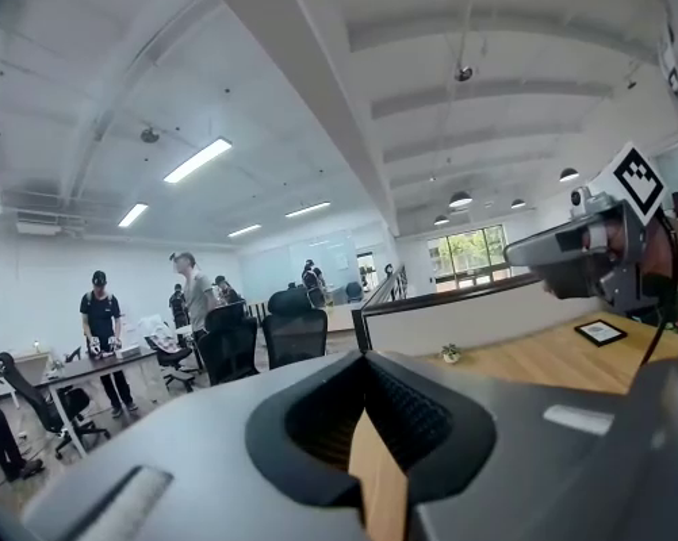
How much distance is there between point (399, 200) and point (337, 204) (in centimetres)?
203.9

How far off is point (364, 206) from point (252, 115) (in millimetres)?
4012

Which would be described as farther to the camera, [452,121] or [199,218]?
[199,218]

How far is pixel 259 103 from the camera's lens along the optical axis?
240.1cm

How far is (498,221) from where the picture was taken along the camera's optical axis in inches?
222.92

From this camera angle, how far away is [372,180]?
2228 millimetres

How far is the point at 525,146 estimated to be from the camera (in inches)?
150.75

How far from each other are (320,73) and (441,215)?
6330 millimetres

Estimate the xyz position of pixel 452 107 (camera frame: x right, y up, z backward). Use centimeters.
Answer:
(203.2, 306.4, -277.8)

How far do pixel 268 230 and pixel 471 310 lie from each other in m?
6.68

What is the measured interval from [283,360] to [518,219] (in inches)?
325.68

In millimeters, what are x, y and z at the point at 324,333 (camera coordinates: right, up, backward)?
(-105, -425, -1367)

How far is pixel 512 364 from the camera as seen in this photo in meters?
0.59

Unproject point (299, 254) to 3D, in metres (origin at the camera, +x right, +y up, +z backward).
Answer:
(-1.210, 0.472, -6.298)

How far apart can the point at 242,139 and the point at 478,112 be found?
458.9cm

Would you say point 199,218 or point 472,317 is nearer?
point 472,317

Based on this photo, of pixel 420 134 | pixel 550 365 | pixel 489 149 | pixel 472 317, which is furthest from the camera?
pixel 489 149

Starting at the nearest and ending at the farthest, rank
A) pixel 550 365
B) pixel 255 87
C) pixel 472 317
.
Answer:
pixel 550 365
pixel 472 317
pixel 255 87

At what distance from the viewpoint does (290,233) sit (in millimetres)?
6469

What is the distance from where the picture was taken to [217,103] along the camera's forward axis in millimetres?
2176

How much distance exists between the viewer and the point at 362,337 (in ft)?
3.68

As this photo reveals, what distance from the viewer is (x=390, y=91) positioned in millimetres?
2554
